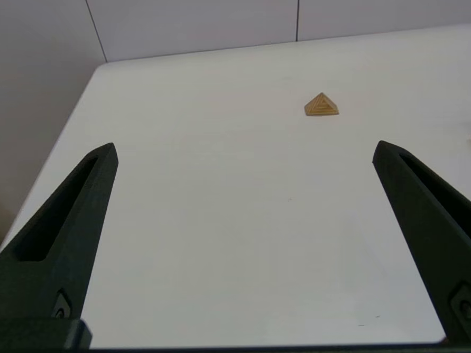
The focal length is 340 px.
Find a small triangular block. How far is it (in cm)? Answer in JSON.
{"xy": [320, 106], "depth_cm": 49.7}
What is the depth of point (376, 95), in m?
0.526
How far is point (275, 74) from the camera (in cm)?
60.4
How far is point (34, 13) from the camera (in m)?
0.639
